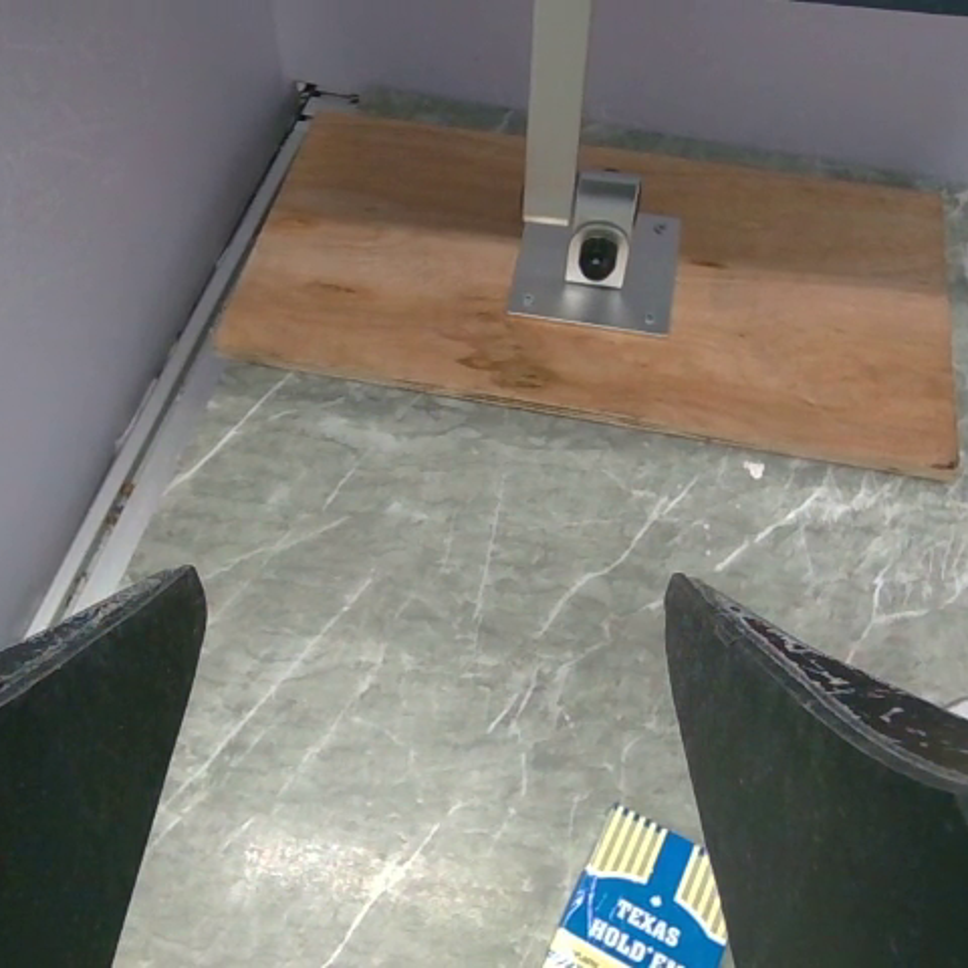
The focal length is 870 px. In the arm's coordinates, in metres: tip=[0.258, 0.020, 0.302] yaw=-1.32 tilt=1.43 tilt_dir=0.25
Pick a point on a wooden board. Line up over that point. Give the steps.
Wooden board: pixel (797, 368)
Spot straight below the gripper: (447, 855)
Gap right in the picture ≈ 0.201 m
Gap up in the picture ≈ 0.270 m
Picture right, in the arm's axes = (cos(yaw), sin(yaw)) = (cos(-1.32), sin(-1.32)) = (0.248, -0.969)
Picture up, in the arm's axes = (-sin(yaw), cos(yaw)) = (0.969, 0.248)
Move = gap right · picture right + gap up · picture up = 0.201 · (0.248, -0.969) + 0.270 · (0.969, 0.248) = (0.311, -0.128) m
Goal = tip + move = (0.258, 0.020) + (0.311, -0.128) = (0.569, -0.108) m
Length of the move = √(0.311² + (-0.128)²) = 0.336 m
Lined up to begin with (within 0.02 m)? 0.336 ≥ 0.02, so no
